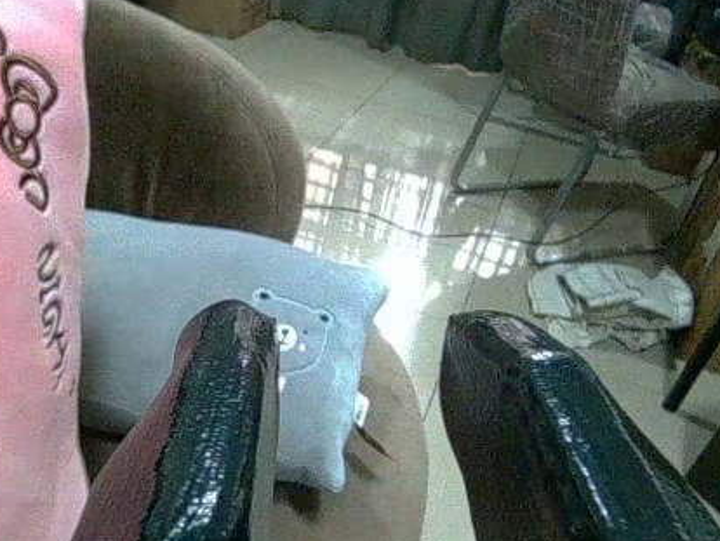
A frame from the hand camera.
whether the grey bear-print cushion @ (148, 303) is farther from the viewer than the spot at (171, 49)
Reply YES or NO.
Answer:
NO
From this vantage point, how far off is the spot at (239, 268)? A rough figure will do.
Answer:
57 centimetres
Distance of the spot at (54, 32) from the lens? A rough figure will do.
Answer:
26 centimetres
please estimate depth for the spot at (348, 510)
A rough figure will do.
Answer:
57 centimetres
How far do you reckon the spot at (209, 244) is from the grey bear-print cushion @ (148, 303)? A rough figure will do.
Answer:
9 centimetres
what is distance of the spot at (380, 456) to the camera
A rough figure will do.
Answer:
62 centimetres
